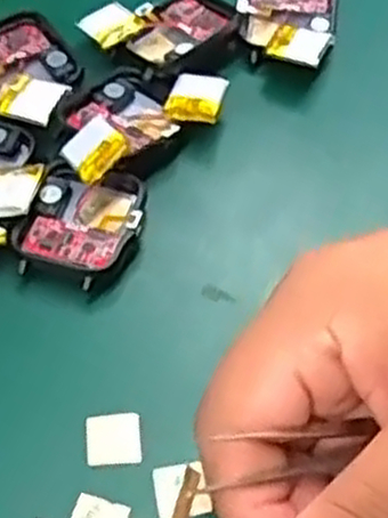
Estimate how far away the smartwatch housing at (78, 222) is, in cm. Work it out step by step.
Edge pixels: (11, 229), (142, 229)
Real size ≈ 4.3 cm
Apparent size = 142 - 11 = 131 px
Focal length ≈ 890 px
Depth = focal length * real size / apparent size = 890 * 4.3 / 131 = 29.2 cm
